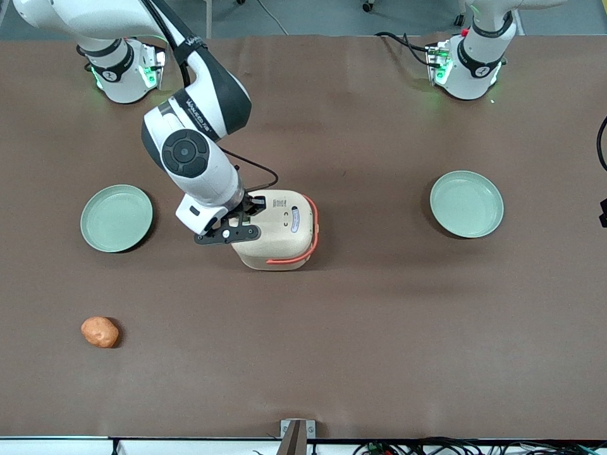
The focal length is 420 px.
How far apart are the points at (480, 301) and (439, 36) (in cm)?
85.3
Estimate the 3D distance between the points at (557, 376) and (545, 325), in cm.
11.9
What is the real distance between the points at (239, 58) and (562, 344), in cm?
121.5
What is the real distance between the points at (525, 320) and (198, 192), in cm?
87.9
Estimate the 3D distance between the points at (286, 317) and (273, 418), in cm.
23.6
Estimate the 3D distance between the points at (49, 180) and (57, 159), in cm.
6.9
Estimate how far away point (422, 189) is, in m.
1.169
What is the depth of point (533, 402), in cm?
97.0
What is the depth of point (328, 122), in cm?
124.6
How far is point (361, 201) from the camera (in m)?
1.160
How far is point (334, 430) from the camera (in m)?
0.947
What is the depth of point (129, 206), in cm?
116.7
